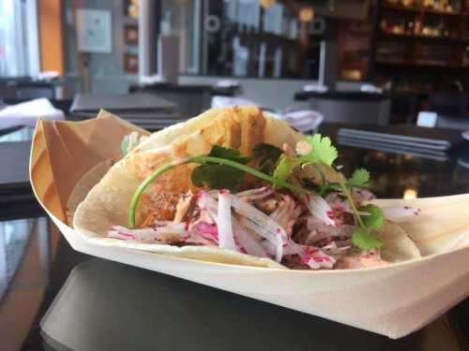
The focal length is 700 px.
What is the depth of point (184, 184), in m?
0.293
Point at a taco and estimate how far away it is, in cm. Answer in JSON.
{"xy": [242, 197], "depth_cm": 27.7}
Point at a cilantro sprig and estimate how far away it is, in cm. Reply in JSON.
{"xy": [235, 168], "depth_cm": 27.4}
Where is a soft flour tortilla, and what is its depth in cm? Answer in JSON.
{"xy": [177, 180], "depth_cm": 29.1}
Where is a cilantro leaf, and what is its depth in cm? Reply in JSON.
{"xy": [220, 170], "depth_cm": 27.3}
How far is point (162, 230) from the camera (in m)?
0.267
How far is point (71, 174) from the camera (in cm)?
32.6
